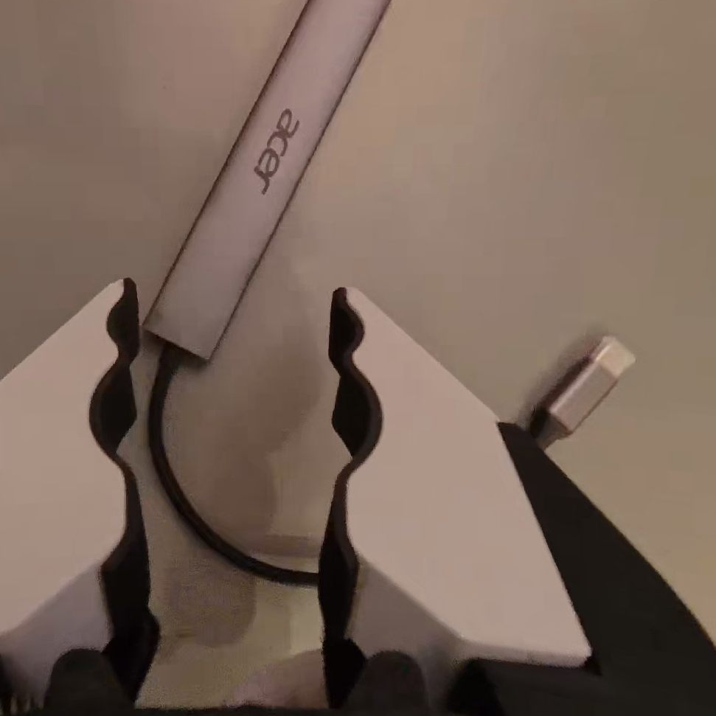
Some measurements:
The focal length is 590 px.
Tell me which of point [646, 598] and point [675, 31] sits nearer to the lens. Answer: point [646, 598]
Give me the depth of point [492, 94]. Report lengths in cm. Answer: 18.8 cm
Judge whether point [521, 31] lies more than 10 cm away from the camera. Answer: yes
